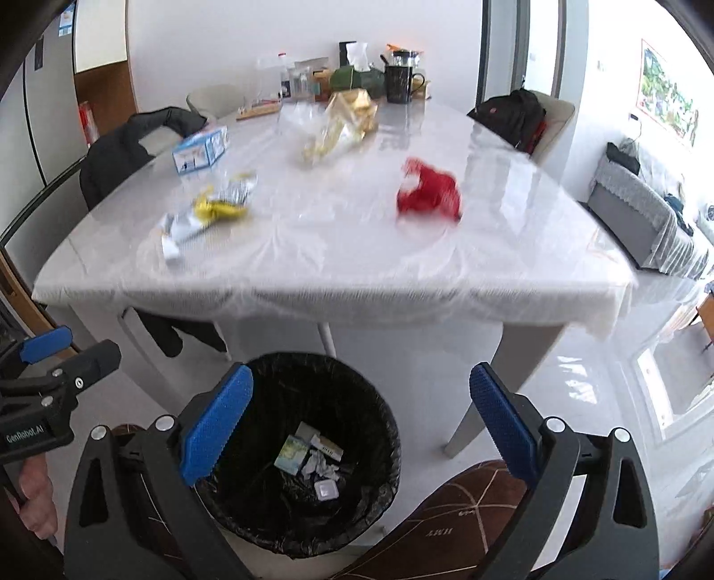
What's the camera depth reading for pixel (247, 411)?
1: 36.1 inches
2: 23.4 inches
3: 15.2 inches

3

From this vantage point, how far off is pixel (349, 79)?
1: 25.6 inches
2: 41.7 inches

1

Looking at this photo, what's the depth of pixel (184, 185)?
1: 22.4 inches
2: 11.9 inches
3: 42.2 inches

2

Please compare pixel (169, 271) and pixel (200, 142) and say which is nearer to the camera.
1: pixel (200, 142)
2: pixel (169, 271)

2

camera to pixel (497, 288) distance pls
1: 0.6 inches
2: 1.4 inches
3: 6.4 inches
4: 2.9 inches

3

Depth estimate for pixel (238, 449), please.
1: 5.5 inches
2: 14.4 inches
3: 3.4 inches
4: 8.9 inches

2

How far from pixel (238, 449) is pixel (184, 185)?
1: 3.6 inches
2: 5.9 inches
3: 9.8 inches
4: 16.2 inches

4

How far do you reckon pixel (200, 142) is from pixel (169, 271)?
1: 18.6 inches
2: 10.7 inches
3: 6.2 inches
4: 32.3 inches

2

